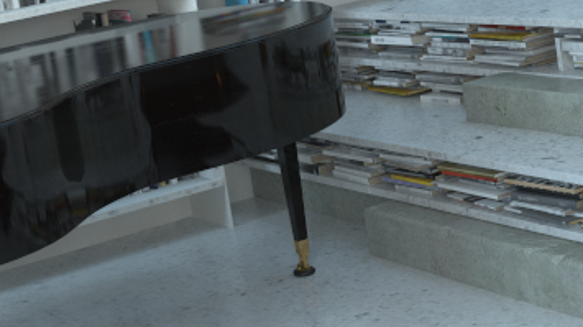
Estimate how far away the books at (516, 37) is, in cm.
481.2
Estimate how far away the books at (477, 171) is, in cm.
427.9
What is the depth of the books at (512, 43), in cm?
481.8
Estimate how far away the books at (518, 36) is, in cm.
481.7
